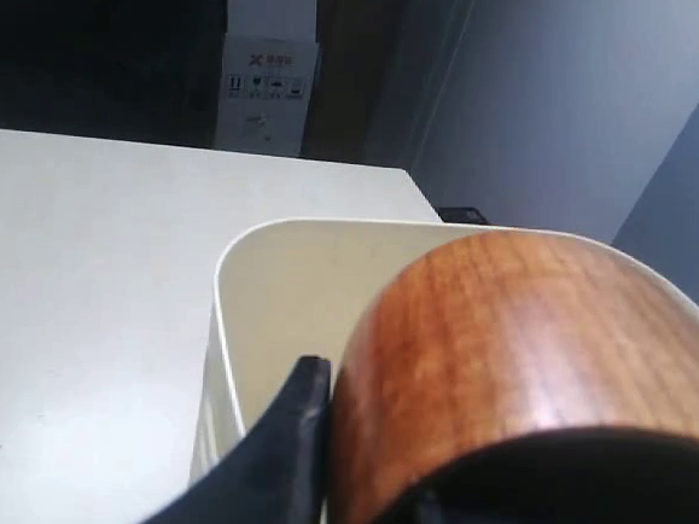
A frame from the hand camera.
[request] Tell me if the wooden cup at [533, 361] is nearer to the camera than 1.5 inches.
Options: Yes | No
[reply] No
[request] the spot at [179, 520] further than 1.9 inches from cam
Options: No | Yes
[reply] Yes
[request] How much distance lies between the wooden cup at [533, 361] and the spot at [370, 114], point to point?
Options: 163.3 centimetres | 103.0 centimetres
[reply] 163.3 centimetres
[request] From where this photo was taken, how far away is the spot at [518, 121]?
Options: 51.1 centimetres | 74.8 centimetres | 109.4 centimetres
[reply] 109.4 centimetres
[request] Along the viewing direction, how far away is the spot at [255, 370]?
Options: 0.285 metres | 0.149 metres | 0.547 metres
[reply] 0.285 metres
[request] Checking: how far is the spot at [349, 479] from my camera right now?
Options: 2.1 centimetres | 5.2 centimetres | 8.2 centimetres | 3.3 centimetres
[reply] 8.2 centimetres
